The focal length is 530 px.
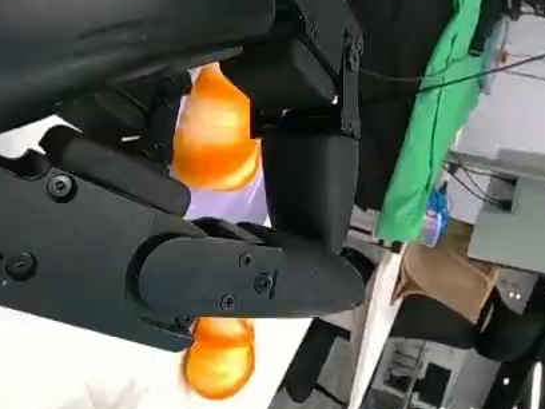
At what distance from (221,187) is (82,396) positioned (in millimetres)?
150

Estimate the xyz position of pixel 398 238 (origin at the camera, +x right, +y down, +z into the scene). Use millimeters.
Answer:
(239, 64, 1000)

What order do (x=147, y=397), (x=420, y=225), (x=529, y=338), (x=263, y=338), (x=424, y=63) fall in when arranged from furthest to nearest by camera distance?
(x=529, y=338), (x=420, y=225), (x=424, y=63), (x=263, y=338), (x=147, y=397)

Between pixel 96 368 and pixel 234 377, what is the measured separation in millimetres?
148

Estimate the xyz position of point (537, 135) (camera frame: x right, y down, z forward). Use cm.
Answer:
(111.0, -28.9, 215.6)

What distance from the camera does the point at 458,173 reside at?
1.584 meters

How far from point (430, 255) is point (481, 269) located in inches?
5.07

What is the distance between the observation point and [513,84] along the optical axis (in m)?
2.099

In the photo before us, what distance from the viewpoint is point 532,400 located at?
196.91 inches

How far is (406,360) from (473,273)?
463.3 centimetres

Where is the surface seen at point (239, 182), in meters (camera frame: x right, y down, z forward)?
(-0.021, -0.014, 0.338)

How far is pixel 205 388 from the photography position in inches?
17.53

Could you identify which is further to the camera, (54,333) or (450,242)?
(450,242)

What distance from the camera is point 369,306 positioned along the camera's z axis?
1174mm

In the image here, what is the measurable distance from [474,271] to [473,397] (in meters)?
4.871

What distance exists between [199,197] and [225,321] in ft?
0.385

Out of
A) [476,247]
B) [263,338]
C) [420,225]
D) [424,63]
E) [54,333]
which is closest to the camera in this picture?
[54,333]

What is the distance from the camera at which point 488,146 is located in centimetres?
227.4

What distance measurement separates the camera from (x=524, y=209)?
1.400 metres

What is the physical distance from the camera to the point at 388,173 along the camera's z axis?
93.3cm

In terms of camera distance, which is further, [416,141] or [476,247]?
[476,247]

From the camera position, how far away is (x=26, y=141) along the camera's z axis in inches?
8.96

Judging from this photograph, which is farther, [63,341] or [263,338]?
[263,338]
